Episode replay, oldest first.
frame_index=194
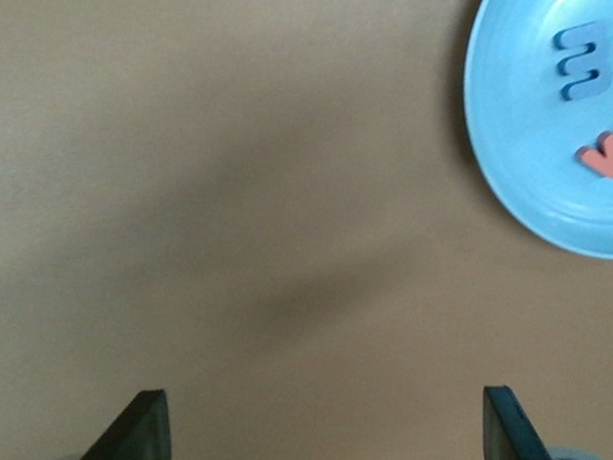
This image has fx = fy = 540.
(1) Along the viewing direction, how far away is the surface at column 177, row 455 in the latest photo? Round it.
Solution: 0.36 metres
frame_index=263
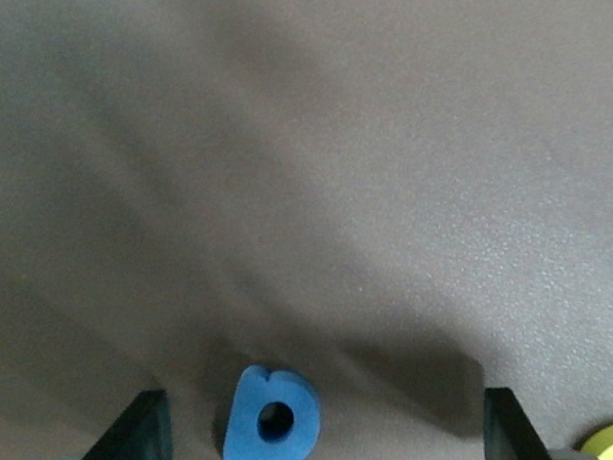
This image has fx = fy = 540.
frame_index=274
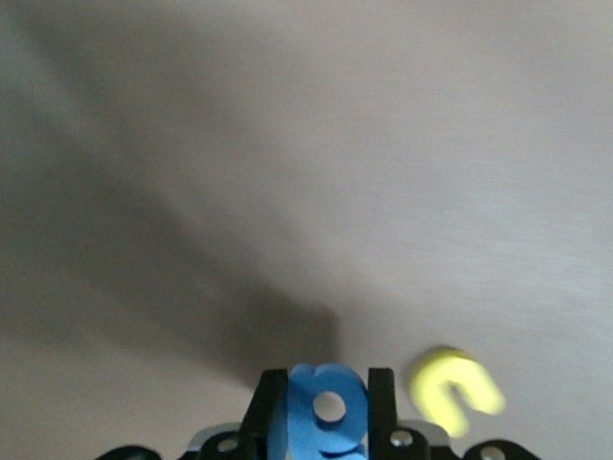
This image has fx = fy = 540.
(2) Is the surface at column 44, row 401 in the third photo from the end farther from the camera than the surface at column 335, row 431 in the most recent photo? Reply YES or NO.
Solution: YES
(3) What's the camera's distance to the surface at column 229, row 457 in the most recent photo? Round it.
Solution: 0.12 metres
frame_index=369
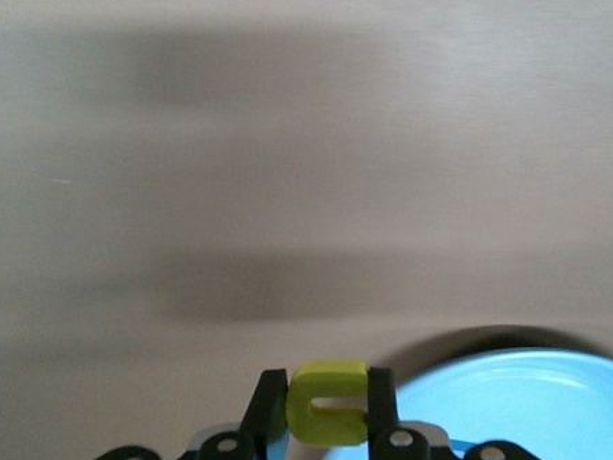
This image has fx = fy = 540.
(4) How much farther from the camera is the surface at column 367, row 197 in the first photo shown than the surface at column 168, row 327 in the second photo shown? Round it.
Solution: 0.14 metres
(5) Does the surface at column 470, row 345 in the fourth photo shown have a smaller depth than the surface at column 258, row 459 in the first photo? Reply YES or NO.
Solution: YES
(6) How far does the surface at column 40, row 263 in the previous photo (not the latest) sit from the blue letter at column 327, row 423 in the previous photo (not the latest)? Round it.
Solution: 0.11 metres
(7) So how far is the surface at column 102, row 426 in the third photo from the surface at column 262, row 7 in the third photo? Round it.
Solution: 0.15 metres
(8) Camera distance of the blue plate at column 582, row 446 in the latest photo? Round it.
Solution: 0.25 metres
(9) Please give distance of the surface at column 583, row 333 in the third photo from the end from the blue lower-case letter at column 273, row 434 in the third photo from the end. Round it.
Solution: 0.09 metres
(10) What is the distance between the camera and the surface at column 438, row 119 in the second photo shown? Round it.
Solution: 0.14 metres
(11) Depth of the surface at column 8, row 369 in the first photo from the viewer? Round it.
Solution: 0.34 metres
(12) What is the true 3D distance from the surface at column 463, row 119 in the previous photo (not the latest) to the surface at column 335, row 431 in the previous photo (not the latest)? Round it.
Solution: 0.10 metres
